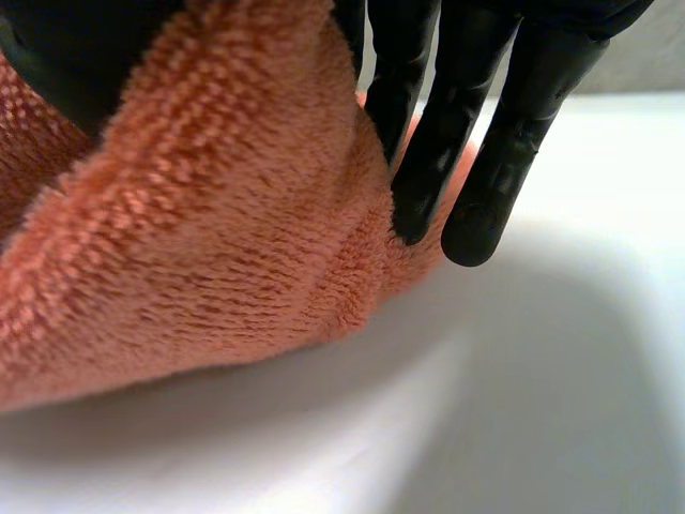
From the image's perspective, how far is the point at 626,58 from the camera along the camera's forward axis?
49.2 centimetres

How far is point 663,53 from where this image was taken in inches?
18.57

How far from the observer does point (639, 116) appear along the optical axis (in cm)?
36.8

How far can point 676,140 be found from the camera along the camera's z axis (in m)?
0.282

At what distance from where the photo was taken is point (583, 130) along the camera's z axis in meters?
0.340

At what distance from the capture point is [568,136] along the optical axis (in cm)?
32.4

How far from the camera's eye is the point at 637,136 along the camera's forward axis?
0.302 metres

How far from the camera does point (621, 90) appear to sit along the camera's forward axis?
50.8 centimetres
